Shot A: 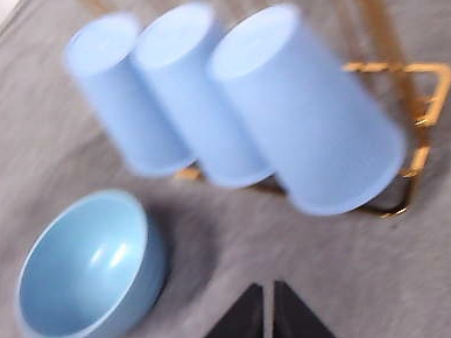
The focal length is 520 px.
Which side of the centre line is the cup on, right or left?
right
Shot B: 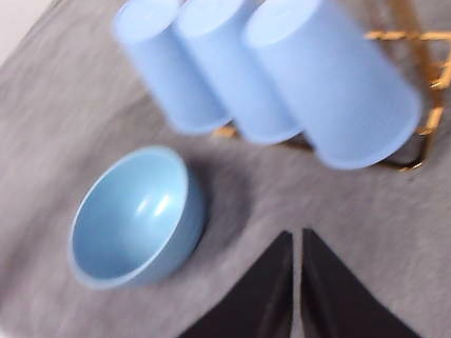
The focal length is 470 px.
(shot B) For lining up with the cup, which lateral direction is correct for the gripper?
right
